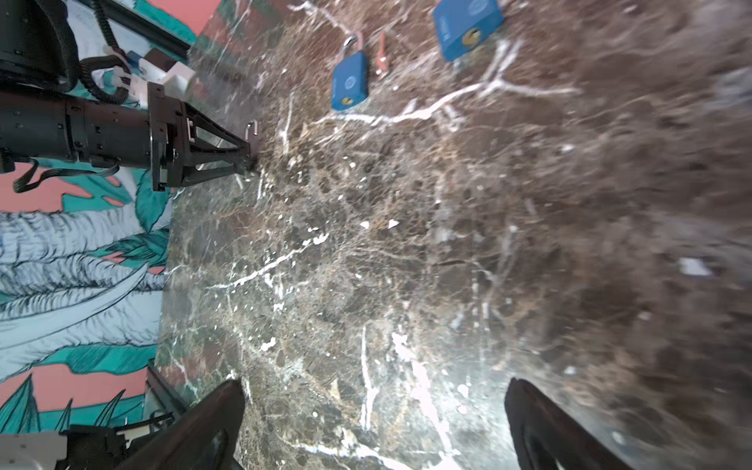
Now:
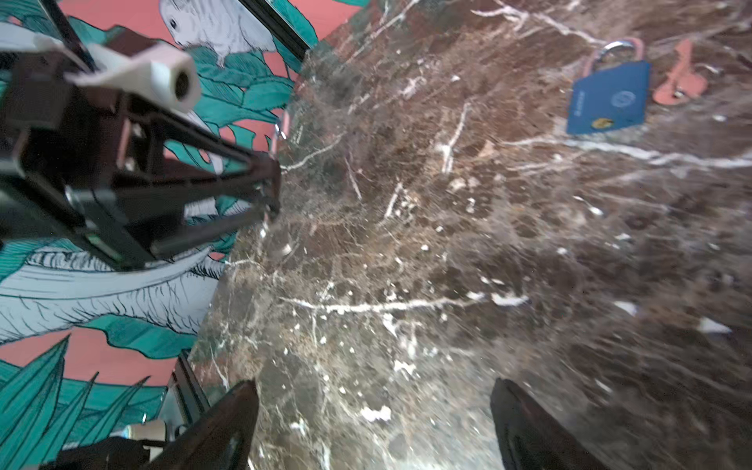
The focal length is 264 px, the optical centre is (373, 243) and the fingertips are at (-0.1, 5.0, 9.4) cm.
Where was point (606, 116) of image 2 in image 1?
[346, 95]
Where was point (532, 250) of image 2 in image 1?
[328, 201]
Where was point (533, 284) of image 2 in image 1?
[330, 224]
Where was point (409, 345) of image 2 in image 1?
[279, 291]
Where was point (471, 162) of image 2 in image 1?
[297, 142]
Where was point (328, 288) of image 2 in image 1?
[233, 268]
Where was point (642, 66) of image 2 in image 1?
[360, 55]
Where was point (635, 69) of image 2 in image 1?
[356, 58]
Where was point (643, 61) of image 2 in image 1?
[361, 51]
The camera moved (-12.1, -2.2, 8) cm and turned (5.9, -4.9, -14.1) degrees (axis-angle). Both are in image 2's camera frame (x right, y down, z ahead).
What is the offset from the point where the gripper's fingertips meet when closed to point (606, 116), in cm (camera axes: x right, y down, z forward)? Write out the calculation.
Same point in image 1: (346, 95)
Lens distortion: small
Corrected for the turn = (346, 95) rotated by (-5.9, 4.9, 14.1) degrees = (401, 129)
Disparity in x = 401 - 606 = -205 px
Pixels from centre = 401 - 373 = 28 px
Depth = (focal length * move right - pixels from centre * move ahead) / disparity = (264 * (-12.1) - 28 * 8) / (-205) = (-3194.4 - 224) / (-205) = -3418.4 / (-205) = 16.7 cm
Right of the camera: about 14.8 cm
Down from the camera: about -7.5 cm
Offset = (right, down, depth) - fingertips = (14.8, -7.5, 16.7) - (-0.1, 5.0, 9.4) = (14.9, -12.5, 7.3) cm
Between the fingers? no
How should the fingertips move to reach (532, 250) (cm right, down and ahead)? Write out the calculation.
Same point in image 1: (328, 201)
Lens distortion: small
Corrected for the turn = (328, 201) rotated by (-5.9, 4.9, 14.1) degrees = (359, 222)
Disparity in x = 359 - 532 = -173 px
Pixels from centre = 359 - 373 = -14 px
Depth = (focal length * move right - pixels from centre * move ahead) / disparity = (264 * (-12.1) - (-14) * 8) / (-173) = (-3194.4 - (-112)) / (-173) = -3082.4 / (-173) = 17.8 cm
Right of the camera = (x - centre x) * depth / focal length = (532 - 373) * 17.8 / 264 = 10.7 cm
Down from the camera = (y - centre y) * depth / focal length = (250 - 243) * 17.8 / 264 = 0.5 cm
Offset = (right, down, depth) - fingertips = (10.7, 0.5, 17.8) - (-0.1, 5.0, 9.4) = (10.8, -4.5, 8.4) cm
Between the fingers? no
